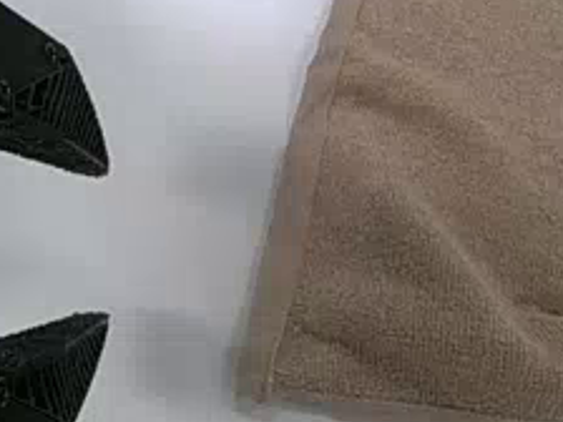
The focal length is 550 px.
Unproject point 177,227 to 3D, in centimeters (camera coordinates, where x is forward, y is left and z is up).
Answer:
(24.0, 4.5, -0.7)

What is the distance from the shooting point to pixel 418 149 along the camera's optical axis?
0.254 m

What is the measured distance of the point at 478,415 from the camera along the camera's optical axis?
21.0 centimetres

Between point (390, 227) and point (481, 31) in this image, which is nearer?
point (390, 227)

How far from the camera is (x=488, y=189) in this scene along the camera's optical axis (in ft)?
0.813

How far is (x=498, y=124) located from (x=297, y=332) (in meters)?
0.139

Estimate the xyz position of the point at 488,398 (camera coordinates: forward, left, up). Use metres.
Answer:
(0.210, -0.083, -0.075)

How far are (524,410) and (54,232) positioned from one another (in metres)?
0.210

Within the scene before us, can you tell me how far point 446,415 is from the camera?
0.211 meters

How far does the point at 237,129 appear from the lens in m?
0.258

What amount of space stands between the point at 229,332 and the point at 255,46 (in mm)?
141

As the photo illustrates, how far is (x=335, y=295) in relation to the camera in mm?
224

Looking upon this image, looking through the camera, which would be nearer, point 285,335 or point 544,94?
point 285,335

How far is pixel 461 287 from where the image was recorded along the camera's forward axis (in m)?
0.221

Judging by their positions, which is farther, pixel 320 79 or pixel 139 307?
pixel 320 79

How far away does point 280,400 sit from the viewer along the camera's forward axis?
21.5cm

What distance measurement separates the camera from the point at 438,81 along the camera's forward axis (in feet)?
0.878

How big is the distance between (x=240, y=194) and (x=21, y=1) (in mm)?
155

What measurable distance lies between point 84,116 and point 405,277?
13.7 centimetres

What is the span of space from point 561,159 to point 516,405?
0.118 meters

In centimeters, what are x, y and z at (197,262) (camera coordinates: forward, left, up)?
(23.5, 3.6, -2.2)
